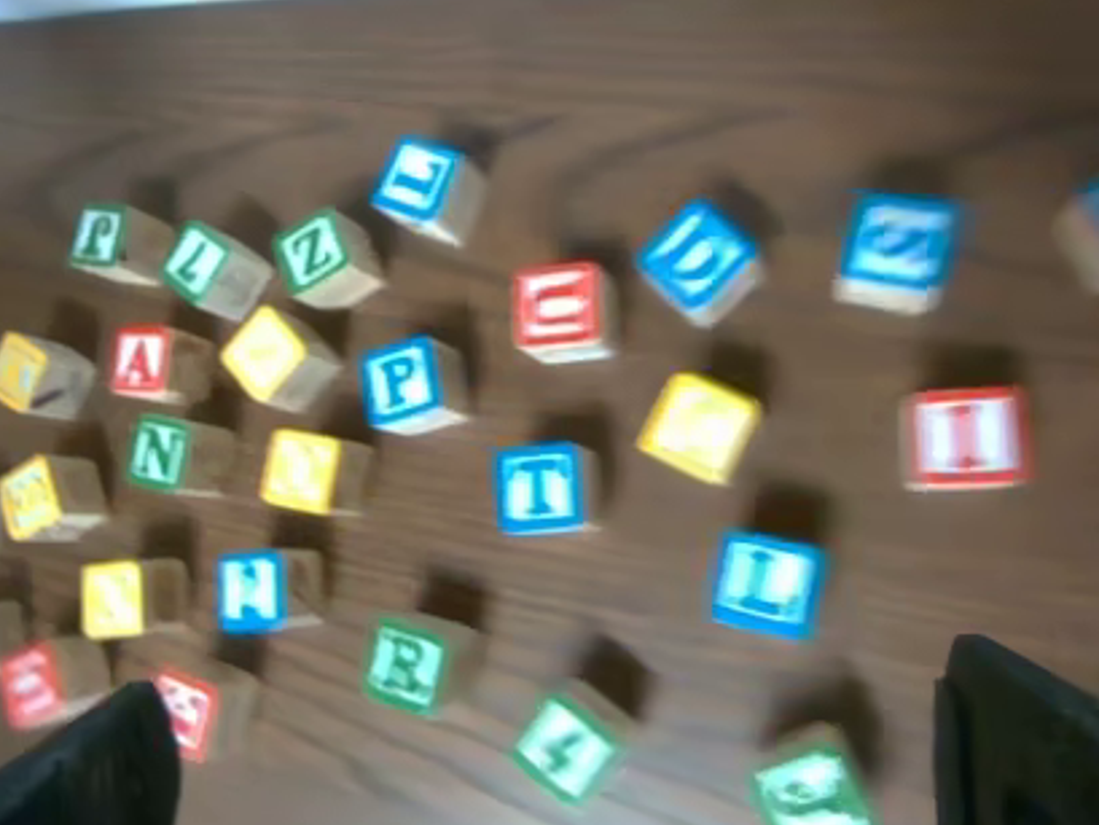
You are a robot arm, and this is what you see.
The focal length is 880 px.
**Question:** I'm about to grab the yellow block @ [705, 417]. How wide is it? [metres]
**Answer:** About 0.032 m.

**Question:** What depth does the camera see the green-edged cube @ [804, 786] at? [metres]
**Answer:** About 0.271 m.

